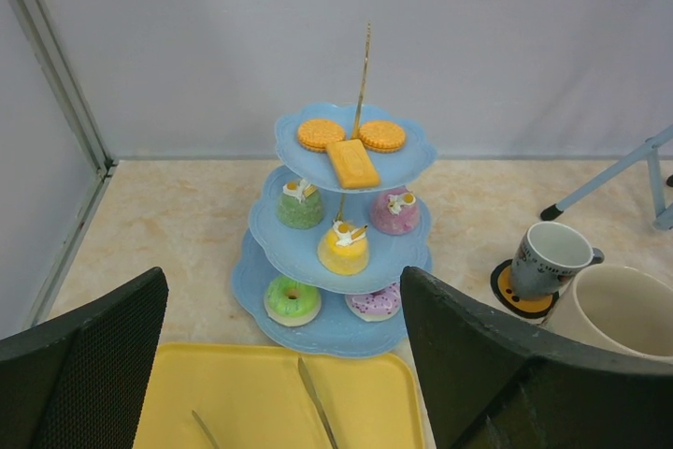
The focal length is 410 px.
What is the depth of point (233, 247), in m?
0.582
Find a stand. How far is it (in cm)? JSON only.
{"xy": [647, 152], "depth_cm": 48.7}
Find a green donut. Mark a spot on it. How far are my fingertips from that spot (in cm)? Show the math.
Where the fingertips would meet: at (283, 277), depth ≈ 14.9 cm
Green donut: at (292, 299), depth ≈ 48.2 cm
Ahead = object depth − fingertip depth = 48.2 − 14.9 = 33.3 cm
Right of the fingertips ≈ 1.1 cm
Down from the fingertips ≈ 7.0 cm
Straight-line distance = √(ahead² + right² + down²) = √(33.3² + 1.1² + 7.0²) = 34.0 cm
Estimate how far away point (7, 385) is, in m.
0.063
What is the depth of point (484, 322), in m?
0.093
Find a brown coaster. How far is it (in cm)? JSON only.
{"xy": [534, 309], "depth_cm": 49.7}
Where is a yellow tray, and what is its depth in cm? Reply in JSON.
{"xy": [236, 383], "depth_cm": 44.6}
